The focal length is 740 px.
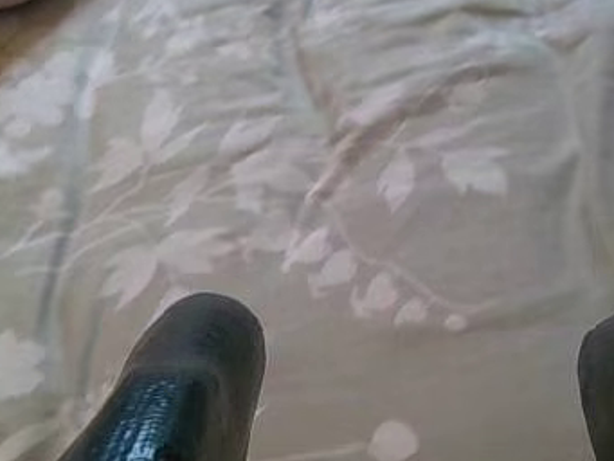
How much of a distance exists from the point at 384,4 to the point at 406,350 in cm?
23.1

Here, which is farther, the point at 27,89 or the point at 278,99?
the point at 27,89

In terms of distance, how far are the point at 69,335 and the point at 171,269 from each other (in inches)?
2.48

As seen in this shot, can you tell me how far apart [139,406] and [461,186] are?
0.319 meters

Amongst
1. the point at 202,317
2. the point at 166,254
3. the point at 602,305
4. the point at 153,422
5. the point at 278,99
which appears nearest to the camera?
the point at 153,422

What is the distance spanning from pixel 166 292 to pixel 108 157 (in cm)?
10.6

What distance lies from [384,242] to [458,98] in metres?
0.098

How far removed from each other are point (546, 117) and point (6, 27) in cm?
37.1

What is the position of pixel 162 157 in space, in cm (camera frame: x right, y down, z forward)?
(-8.3, -4.1, 43.4)

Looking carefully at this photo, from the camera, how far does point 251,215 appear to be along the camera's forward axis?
0.396 m

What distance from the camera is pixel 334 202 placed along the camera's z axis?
38.6 centimetres

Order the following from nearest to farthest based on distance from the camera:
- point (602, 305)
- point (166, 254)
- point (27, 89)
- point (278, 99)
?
point (602, 305) → point (166, 254) → point (278, 99) → point (27, 89)

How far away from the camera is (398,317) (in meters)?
0.342

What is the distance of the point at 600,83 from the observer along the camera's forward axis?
1.258 feet

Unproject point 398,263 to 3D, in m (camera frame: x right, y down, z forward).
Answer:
(0.045, 0.017, 0.357)

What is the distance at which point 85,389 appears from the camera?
365 mm

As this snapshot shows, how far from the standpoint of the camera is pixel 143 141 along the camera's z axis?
1.458 ft

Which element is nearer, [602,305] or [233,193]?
[602,305]

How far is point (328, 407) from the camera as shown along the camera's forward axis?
0.327 metres

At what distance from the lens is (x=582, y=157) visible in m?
0.362

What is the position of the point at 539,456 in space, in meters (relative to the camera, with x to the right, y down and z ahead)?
(0.099, 0.097, 0.293)

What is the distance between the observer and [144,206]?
41.8cm

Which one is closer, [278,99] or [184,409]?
[184,409]
